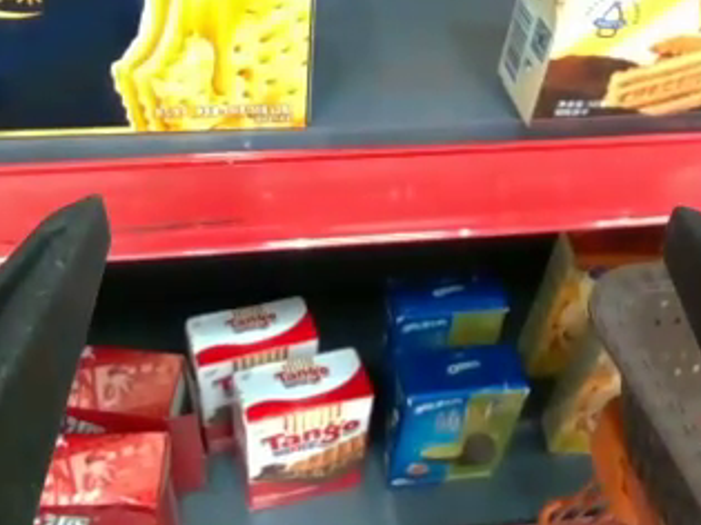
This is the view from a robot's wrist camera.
Let me know the depth of the spot at pixel (624, 67). I need it in centimeters. Answer: 28.9 cm
Ranking the spot at pixel (263, 330) and the spot at pixel (27, 185) by distance from the camera, which comes out farther? Answer: the spot at pixel (263, 330)
Please compute the straight-line distance between the spot at pixel (417, 65) and the spot at pixel (317, 94). I need it in centimeters. Answer: 5.4 cm
Estimate the distance between the camera and the spot at pixel (317, 94). I need it in centimeters. Answer: 31.4 cm
How far does the spot at pixel (243, 348) lie from the point of view of this shot, in centimeters? Answer: 57.9 cm
